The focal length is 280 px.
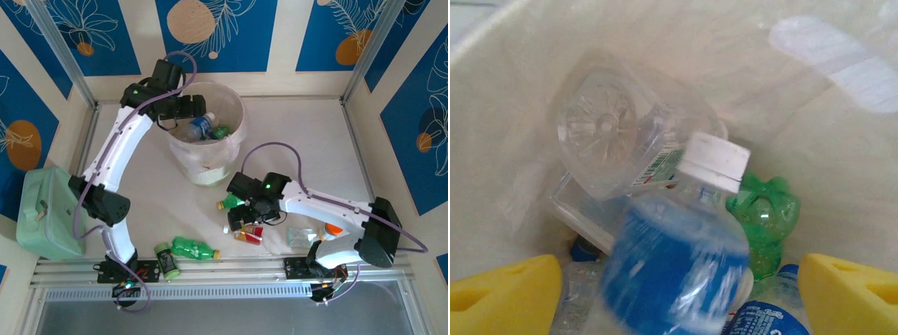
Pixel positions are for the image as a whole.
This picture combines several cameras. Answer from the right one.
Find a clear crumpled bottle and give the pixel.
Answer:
(618, 133)

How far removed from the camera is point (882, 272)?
0.246 feet

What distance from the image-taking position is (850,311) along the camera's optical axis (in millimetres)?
67

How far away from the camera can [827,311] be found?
77 millimetres

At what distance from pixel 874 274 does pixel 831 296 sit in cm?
1.3

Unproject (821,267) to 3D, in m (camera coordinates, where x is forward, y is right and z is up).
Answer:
(0.080, 0.043, -0.030)

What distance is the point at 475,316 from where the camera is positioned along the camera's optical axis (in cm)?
5.8

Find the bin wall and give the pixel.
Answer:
(729, 55)

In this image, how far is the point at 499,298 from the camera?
65 mm

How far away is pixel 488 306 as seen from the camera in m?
0.062

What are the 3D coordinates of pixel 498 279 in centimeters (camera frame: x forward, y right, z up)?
(7.4, -4.8, -3.1)

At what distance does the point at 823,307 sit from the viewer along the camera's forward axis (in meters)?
0.079

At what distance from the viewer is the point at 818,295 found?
3.22 inches

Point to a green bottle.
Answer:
[762,215]
